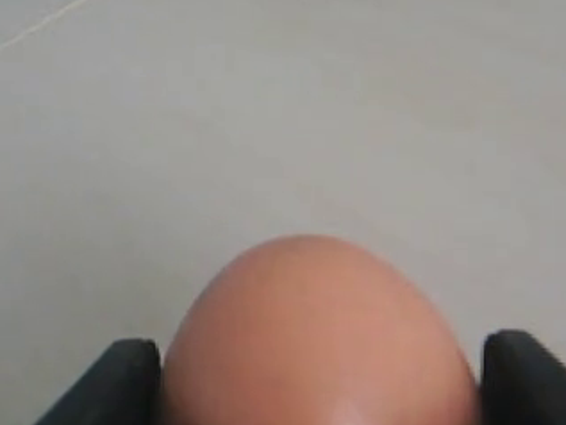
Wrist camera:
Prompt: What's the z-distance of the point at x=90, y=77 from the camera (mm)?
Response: 471

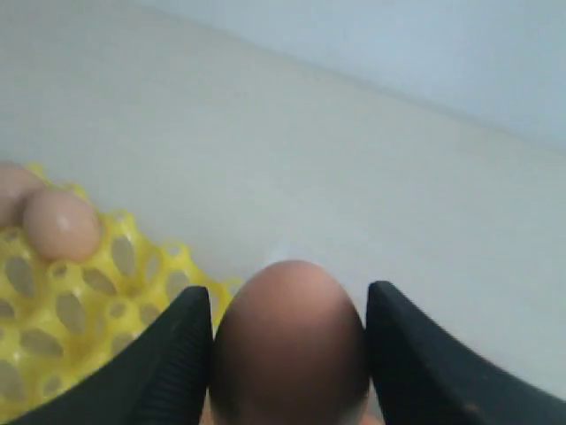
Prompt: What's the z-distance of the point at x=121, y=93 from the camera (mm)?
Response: 445

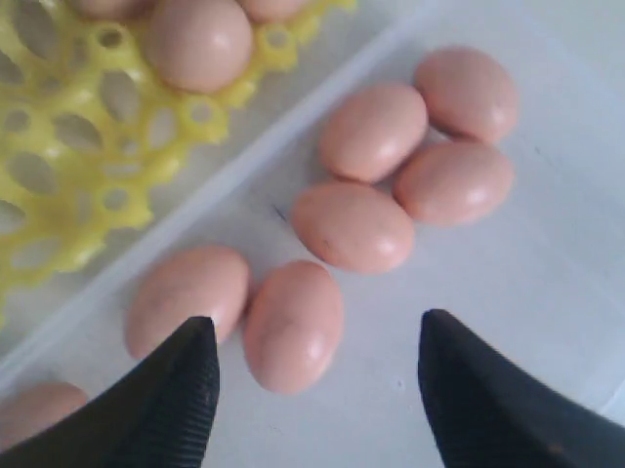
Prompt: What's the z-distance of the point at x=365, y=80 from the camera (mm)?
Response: 269

